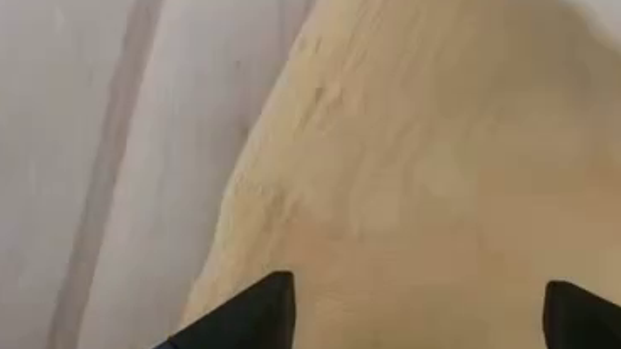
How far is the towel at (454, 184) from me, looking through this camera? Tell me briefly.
Roughly 164 mm from the viewpoint.
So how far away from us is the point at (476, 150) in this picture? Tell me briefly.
169 mm from the camera.
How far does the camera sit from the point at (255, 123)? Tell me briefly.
Looks like 159 mm.
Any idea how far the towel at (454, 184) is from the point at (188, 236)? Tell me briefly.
About 79 mm.
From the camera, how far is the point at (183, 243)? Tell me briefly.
Looks like 147 mm.
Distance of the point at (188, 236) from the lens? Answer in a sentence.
That's 148 mm.
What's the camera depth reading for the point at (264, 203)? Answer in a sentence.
It's roughly 149 mm from the lens.
